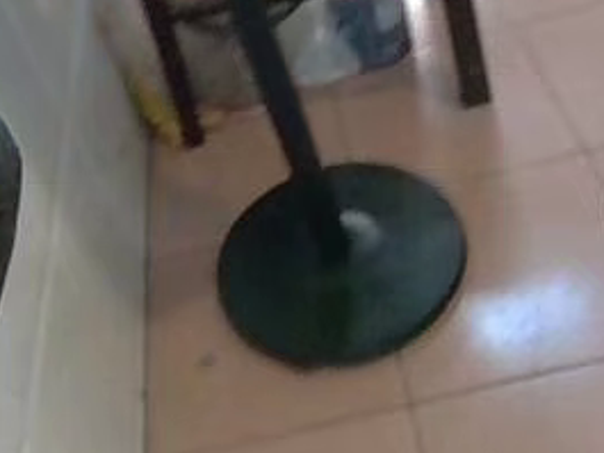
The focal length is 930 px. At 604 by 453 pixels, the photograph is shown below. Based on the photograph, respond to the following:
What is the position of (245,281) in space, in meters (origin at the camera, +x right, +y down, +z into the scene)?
(-0.062, 0.057, 1.019)

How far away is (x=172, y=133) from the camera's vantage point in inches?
47.45

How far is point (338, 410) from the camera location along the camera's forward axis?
0.921 meters

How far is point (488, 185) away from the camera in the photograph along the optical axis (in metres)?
1.052

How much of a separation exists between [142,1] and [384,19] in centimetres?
31.5

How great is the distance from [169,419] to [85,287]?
0.600 ft

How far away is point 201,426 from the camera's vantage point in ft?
3.079

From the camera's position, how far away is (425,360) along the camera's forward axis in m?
0.934

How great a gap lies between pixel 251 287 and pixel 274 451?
0.180 metres

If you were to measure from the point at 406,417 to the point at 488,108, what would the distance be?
0.413 m

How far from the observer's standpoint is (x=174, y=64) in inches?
43.54

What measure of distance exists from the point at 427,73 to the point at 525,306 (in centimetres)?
37.4

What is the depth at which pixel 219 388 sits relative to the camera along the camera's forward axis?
3.152ft

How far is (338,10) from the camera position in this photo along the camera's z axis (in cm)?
113.8

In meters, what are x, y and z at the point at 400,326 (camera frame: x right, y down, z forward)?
(0.096, 0.096, 0.942)

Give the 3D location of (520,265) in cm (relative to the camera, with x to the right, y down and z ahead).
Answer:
(22.3, 3.7, 97.6)

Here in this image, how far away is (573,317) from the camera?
930 mm
